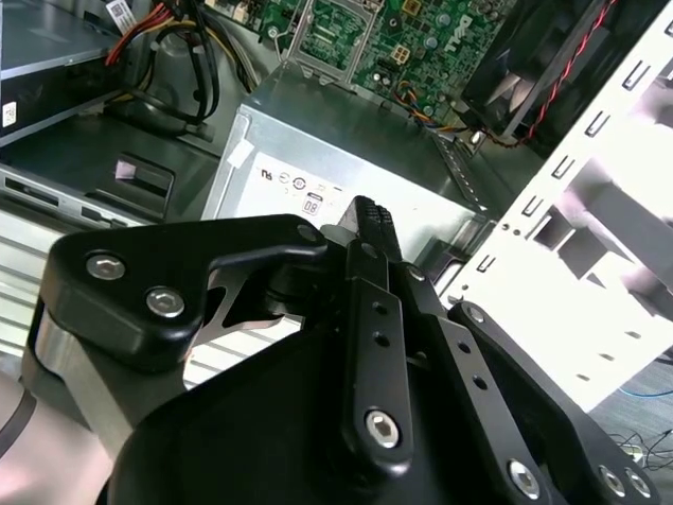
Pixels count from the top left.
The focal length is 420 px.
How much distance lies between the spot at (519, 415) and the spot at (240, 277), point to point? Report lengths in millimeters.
71
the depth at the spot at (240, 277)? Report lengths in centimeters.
9.8
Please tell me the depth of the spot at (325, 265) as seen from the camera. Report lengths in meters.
0.115
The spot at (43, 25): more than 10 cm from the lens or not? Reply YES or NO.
YES
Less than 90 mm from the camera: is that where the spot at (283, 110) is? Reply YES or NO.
NO
